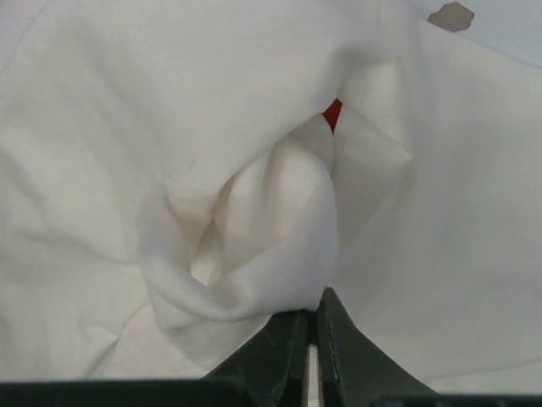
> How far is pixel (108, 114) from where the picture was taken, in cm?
19.4
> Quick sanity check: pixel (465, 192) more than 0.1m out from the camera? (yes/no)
yes
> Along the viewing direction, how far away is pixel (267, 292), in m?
0.119
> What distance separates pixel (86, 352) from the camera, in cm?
27.3
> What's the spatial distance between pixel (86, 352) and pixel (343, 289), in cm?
15.0
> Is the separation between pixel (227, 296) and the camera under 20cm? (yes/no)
yes
